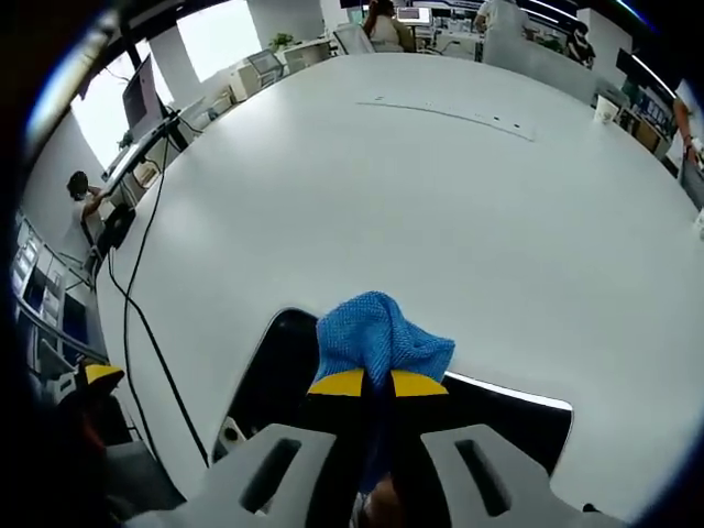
How far is the surface at [281, 76] from me, looking through this camera? Answer in a sentence.
Answer:
By my estimate, the surface at [281, 76] is 1886 mm from the camera.
Please give distance of the surface at [281, 76] from the surface at [198, 426]. Answer in a sentence.
Answer:
The distance separating the surface at [281, 76] and the surface at [198, 426] is roughly 3078 mm.
What is the range offset of the surface at [275, 164] behind the surface at [436, 325]? Answer in a sentence.
Answer:
The camera's distance to the surface at [275, 164] is greater than its distance to the surface at [436, 325] by 119 mm.
Is the surface at [198, 426] located more distant from the camera compared to the surface at [336, 167]? Answer yes or no.
Answer:
no
how much further is the surface at [190, 158] than the surface at [189, 207] from the cam
Answer in a sentence.
Answer:
Seen from the camera, the surface at [190, 158] lies further off than the surface at [189, 207] by about 108 mm.
The surface at [190, 158] is how far from the surface at [189, 207]? Answer in a sentence.
Answer:
Between the surface at [189, 207] and the surface at [190, 158], the distance is 232 mm.
Please estimate how far the surface at [336, 167] lies from the surface at [436, 325]. Answer in a sentence.
Answer:
The distance separating the surface at [336, 167] and the surface at [436, 325] is roughly 188 mm.
